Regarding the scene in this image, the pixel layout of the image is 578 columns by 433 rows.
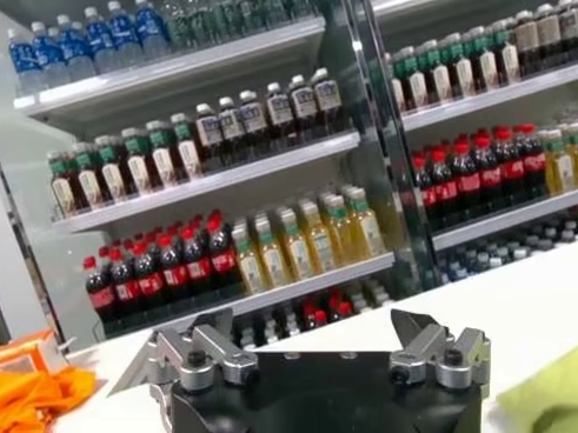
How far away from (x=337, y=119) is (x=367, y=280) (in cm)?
54.6

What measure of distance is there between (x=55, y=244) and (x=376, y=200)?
0.905 m

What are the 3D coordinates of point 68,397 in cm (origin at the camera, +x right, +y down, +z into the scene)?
(-35.6, 29.2, 61.8)

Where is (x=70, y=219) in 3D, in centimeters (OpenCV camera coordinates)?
(-60.1, 0.8, 105.9)

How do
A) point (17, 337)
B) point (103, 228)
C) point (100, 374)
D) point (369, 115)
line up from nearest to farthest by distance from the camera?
1. point (100, 374)
2. point (369, 115)
3. point (103, 228)
4. point (17, 337)

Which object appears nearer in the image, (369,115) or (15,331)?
(369,115)

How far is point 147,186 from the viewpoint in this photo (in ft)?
3.565

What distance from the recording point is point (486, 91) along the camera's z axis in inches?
44.79

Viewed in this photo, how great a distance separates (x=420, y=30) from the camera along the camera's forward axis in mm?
1332

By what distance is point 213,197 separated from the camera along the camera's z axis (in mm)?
1371

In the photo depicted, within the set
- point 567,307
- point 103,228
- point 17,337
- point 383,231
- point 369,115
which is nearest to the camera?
point 567,307

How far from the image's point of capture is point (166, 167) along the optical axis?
1073mm

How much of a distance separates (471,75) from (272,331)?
3.154 feet

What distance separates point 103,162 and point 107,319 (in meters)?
0.445

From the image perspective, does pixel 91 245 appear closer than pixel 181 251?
No

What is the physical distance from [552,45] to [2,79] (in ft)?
5.134

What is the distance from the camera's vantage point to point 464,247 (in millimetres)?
1318

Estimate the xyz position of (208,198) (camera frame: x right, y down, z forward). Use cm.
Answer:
(-28.2, -6.4, 137.1)

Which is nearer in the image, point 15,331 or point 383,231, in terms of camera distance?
point 383,231

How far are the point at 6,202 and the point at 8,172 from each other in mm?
87

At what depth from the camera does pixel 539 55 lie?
1.157 metres

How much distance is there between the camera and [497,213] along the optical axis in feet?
3.722

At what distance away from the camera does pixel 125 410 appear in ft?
1.715
